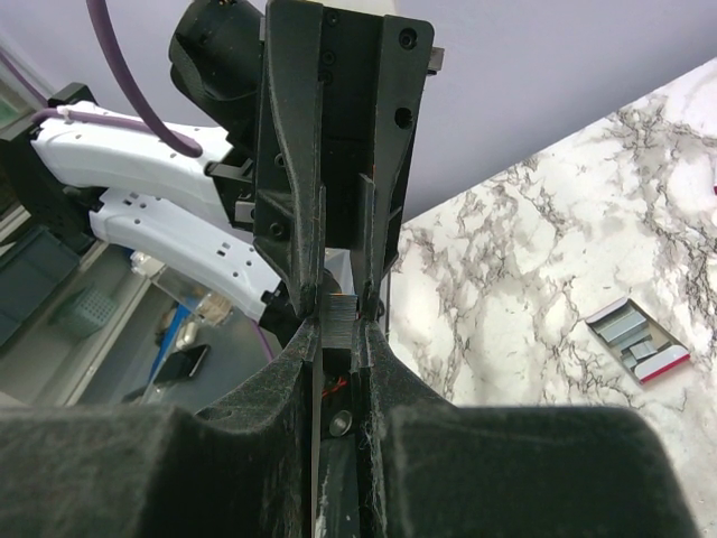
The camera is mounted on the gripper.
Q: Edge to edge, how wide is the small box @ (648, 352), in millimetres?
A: I'd say 42mm.
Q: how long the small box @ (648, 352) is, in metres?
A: About 0.067m.
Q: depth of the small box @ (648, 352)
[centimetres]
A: Estimated at 33.1cm.
